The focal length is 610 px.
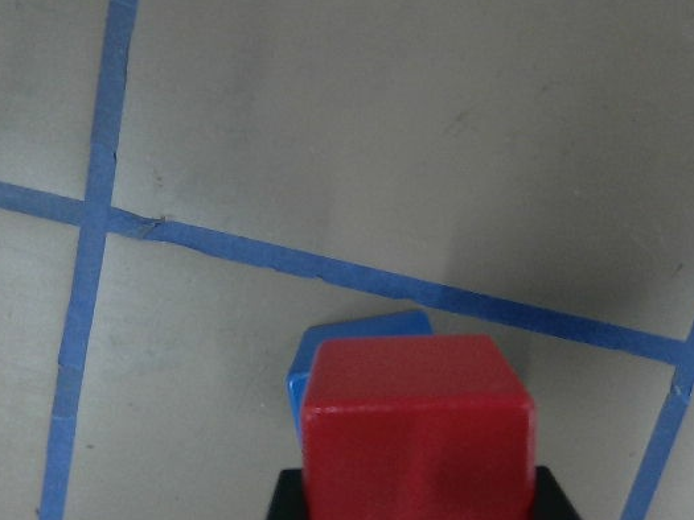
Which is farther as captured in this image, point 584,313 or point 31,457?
point 31,457

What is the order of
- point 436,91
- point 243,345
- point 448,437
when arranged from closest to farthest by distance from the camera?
point 448,437 < point 436,91 < point 243,345

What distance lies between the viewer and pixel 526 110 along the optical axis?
0.727ft

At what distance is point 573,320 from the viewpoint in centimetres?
23.5

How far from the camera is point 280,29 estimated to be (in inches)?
8.66

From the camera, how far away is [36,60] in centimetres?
22.5

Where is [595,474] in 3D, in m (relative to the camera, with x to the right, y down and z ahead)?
(0.102, 0.088, 0.247)

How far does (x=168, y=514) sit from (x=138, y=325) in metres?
0.083

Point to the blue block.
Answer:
(321, 339)

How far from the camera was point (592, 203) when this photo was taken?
0.744 ft

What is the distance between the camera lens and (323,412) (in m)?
0.131

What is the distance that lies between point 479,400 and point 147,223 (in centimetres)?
15.3

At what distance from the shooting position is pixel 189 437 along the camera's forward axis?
0.823 ft

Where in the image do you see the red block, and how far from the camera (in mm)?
(418, 470), 133 mm

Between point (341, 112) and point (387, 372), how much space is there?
0.368 feet

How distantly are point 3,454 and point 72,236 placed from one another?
0.099m

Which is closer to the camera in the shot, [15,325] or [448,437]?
[448,437]

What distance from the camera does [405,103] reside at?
223 millimetres

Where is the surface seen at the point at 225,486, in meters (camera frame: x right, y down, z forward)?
(-0.051, 0.094, 0.255)
